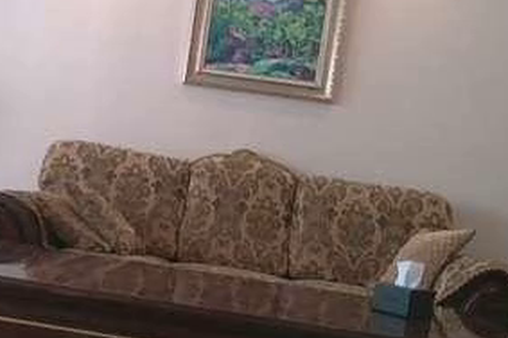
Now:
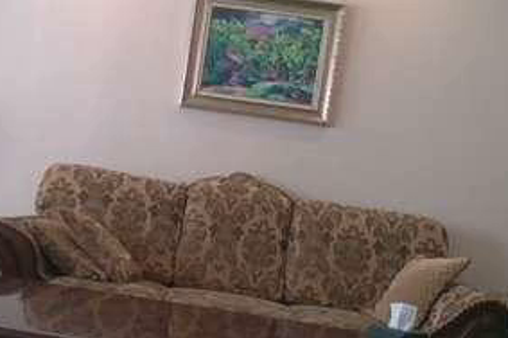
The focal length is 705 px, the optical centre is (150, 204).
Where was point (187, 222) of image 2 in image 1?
[190, 197]
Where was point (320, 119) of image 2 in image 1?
[323, 96]
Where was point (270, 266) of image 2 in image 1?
[273, 241]
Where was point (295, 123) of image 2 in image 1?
[298, 100]
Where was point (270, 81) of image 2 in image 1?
[273, 59]
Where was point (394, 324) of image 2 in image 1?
[400, 283]
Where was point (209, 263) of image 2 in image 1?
[212, 238]
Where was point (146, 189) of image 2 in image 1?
[149, 165]
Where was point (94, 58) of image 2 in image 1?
[97, 36]
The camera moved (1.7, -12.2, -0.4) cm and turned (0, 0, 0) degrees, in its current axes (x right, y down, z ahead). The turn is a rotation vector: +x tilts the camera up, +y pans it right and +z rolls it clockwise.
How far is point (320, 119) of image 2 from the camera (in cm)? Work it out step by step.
In image 1: (323, 96)
Lens distortion: small
Without the rotation = (323, 96) rotated by (0, 0, 0) degrees = (323, 96)
Parallax in y = 96 - 119 = -23 px
Pixels from centre = 96 - 204 = -108 px
Depth = (focal length × move down - pixels from centre × move ahead) / parallax = (705 × (-12.2) - (-108) × (-0.4)) / (-23) = (-8601 - 43.2) / (-23) = -8644.2 / (-23) = 375.8 cm
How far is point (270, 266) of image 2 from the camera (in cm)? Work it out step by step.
In image 1: (273, 241)
Lens distortion: small
Without the rotation = (273, 241) rotated by (0, 0, 0) degrees = (273, 241)
Parallax in y = 241 - 266 = -25 px
Pixels from centre = 241 - 204 = 37 px
Depth = (focal length × move down - pixels from centre × move ahead) / parallax = (705 × (-12.2) - 37 × (-0.4)) / (-25) = (-8601 - (-14.8)) / (-25) = -8586.2 / (-25) = 343.4 cm
